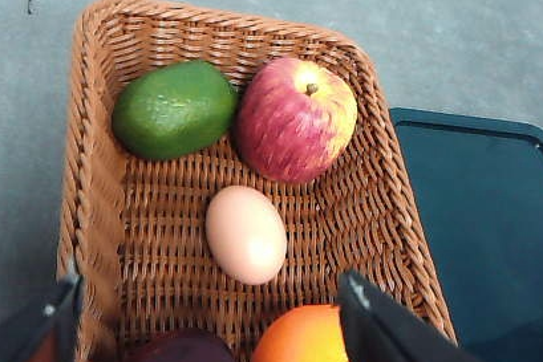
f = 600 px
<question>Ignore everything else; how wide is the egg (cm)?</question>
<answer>4.4</answer>
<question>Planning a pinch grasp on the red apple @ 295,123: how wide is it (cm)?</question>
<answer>6.7</answer>
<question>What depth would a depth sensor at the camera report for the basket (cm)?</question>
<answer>35.4</answer>
